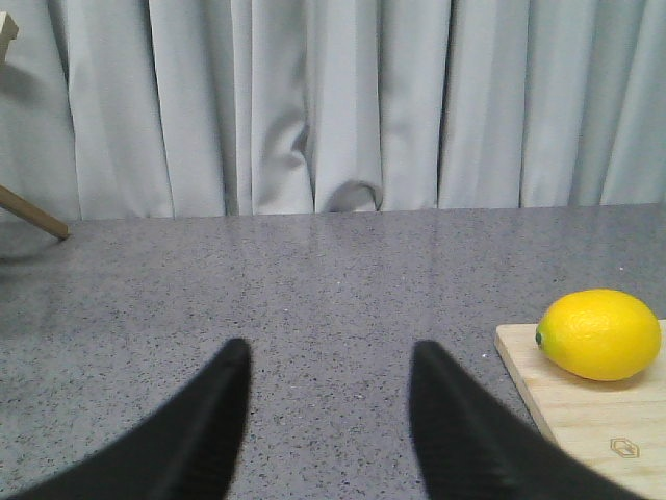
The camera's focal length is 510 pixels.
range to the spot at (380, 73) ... 68.1 cm.
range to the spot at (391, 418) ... 38.3 cm.
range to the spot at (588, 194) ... 76.2 cm.
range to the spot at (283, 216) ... 73.8 cm.
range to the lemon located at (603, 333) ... 36.1 cm.
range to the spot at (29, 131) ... 67.1 cm.
